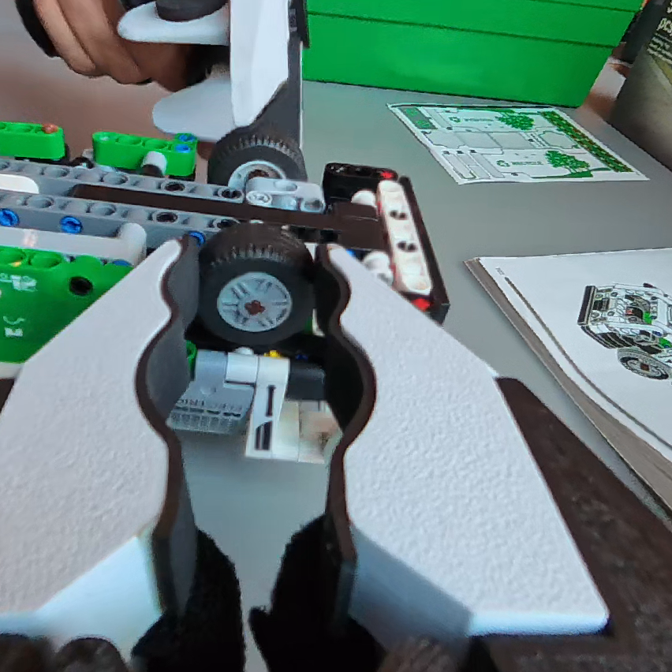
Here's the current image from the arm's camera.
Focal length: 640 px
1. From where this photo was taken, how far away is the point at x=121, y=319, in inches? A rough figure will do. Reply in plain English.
The camera is 4 inches from the point at x=121, y=319.
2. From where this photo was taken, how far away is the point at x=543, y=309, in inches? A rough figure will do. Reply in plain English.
The camera is 12 inches from the point at x=543, y=309.
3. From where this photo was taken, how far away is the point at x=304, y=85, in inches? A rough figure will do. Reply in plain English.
The camera is 19 inches from the point at x=304, y=85.
